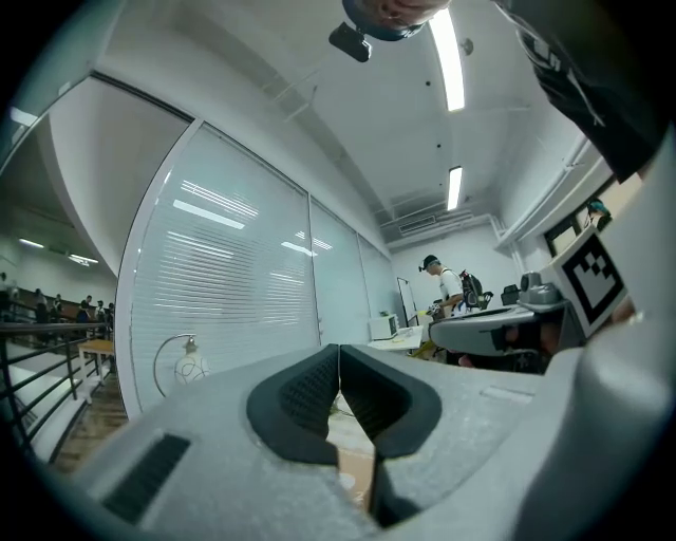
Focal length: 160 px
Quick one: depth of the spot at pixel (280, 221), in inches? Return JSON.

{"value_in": 41.8}

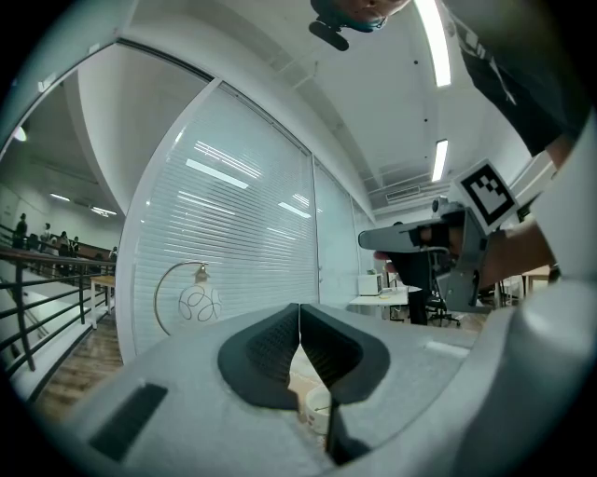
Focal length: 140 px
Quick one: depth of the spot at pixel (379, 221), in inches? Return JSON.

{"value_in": 138.3}

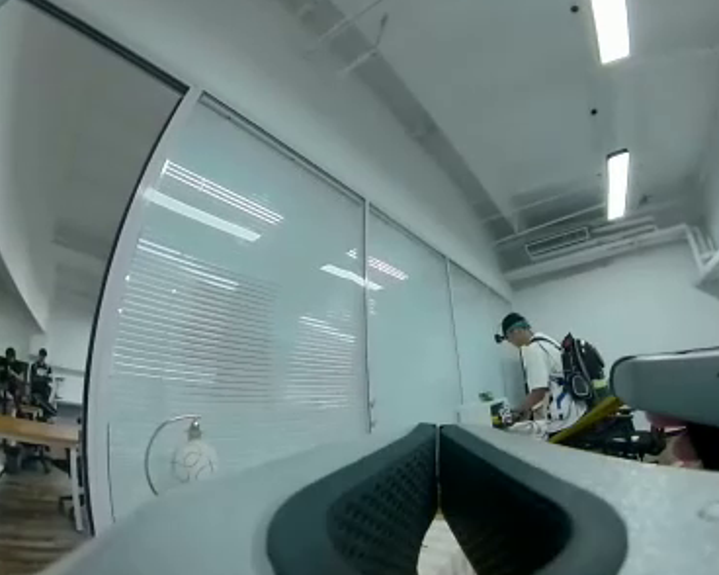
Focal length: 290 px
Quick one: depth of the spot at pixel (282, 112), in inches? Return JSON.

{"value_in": 55.5}

